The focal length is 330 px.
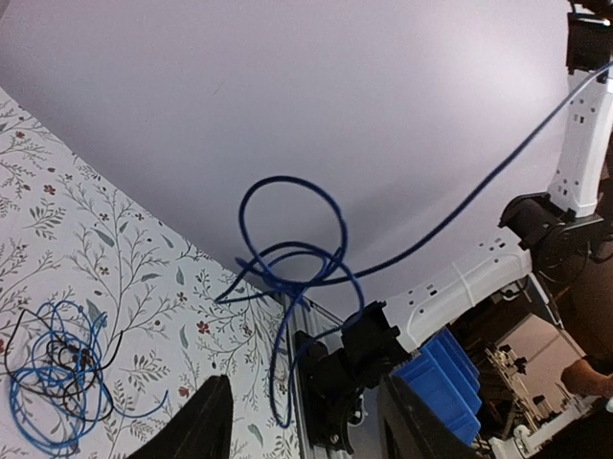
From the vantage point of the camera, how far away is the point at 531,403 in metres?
2.399

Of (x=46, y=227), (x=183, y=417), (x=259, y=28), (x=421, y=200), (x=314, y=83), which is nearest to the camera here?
(x=183, y=417)

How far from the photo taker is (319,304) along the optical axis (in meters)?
0.651

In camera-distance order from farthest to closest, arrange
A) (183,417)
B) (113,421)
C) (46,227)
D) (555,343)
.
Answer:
(555,343) → (46,227) → (113,421) → (183,417)

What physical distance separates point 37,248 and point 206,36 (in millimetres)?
348

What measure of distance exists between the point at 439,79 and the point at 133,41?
477 mm

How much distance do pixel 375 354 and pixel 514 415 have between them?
3150 millimetres

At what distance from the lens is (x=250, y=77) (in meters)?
0.433

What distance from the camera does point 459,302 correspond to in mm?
353

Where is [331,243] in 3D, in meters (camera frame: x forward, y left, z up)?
(0.584, -0.050, -0.032)

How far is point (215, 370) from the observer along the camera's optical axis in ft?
1.063

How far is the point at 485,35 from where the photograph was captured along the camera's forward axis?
43.2 centimetres

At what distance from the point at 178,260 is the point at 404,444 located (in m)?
0.400

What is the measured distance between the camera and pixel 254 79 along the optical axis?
1.428 feet

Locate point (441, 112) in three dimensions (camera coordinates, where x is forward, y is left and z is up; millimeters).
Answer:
(493, -230, 190)

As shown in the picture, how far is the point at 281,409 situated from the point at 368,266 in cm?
34.2

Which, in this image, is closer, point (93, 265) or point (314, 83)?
point (93, 265)

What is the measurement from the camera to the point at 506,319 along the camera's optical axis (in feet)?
9.786

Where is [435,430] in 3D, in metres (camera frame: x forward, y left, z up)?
(0.060, -0.030, -0.047)

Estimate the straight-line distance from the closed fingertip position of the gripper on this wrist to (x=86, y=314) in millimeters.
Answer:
254

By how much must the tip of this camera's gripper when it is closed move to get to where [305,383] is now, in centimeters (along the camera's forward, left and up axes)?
(31.8, -0.1, -16.6)

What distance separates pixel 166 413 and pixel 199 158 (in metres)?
0.363

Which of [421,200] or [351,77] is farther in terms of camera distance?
[421,200]

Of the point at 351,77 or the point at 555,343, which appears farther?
the point at 555,343

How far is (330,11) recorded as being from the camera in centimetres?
40.0

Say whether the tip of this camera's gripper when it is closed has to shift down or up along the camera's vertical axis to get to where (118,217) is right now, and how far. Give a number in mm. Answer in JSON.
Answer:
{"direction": "up", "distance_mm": 62}

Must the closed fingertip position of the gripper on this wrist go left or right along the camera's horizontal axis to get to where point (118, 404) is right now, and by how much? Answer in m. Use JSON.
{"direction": "left", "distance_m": 0.152}
